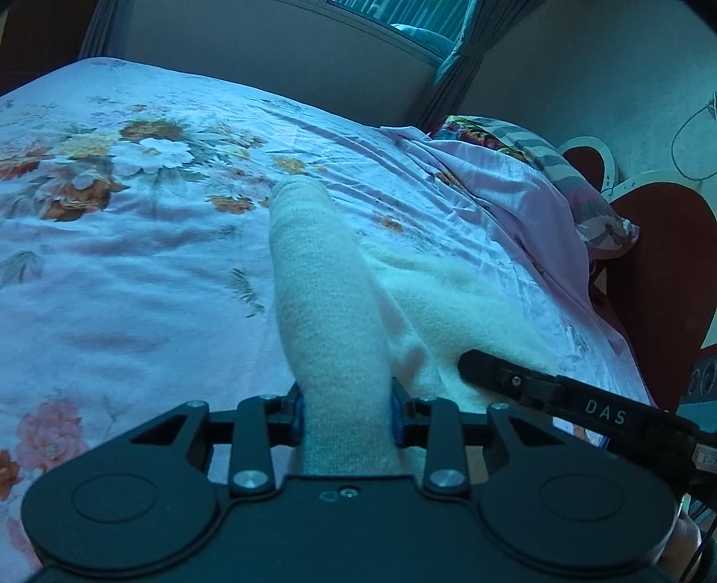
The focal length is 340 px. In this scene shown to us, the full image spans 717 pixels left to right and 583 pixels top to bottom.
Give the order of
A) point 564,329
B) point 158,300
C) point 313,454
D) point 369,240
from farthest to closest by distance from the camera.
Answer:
1. point 564,329
2. point 369,240
3. point 158,300
4. point 313,454

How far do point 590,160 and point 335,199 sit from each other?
4.065 feet

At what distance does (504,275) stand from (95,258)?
0.67m

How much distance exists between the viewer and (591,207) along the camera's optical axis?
0.76 metres

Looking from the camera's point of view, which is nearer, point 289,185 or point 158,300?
point 289,185

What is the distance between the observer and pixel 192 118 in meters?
0.54

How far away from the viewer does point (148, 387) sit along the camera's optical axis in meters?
0.20

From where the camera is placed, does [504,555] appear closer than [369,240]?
Yes

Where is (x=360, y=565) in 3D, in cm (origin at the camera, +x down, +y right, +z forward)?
(4.1, 0.2, 4.0)

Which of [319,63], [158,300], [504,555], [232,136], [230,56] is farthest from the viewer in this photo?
[319,63]

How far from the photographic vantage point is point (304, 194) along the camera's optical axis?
20.1cm

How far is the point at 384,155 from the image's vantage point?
83.3 centimetres

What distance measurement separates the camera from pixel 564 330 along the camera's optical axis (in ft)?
2.04

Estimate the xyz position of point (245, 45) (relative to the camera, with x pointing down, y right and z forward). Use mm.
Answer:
(-1295, -525, 1240)

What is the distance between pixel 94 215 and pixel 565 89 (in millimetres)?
1981

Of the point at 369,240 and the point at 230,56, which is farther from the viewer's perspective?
the point at 230,56

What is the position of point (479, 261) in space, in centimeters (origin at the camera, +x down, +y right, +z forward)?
(-8.2, 24.8, 60.6)

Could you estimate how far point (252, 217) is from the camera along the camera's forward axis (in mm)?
385

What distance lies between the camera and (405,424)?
0.10m

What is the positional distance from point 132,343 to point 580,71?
2.05 m

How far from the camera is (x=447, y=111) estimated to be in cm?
157.7

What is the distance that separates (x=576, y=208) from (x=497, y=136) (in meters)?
0.37

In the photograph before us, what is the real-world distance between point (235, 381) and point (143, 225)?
20.4 cm
